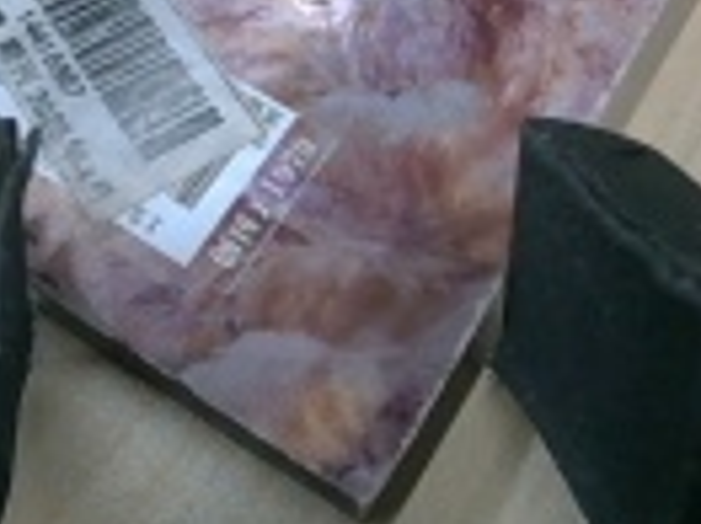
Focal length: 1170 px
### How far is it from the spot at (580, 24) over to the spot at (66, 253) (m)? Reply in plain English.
Taking depth into account, the spot at (580, 24) and the spot at (66, 253) are 0.060 metres apart.

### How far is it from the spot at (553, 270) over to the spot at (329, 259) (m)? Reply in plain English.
Taking depth into account, the spot at (553, 270) and the spot at (329, 259) are 0.029 metres apart.

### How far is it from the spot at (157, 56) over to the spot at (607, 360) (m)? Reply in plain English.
Taking depth into account, the spot at (157, 56) and the spot at (607, 360) are 0.057 metres apart.

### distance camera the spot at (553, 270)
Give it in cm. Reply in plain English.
The spot at (553, 270) sits 9.0 centimetres from the camera.

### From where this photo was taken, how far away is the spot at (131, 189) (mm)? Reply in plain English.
In camera coordinates, the spot at (131, 189) has a depth of 112 millimetres.

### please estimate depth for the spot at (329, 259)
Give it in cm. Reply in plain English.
The distance between the lens and the spot at (329, 259) is 11.3 centimetres.

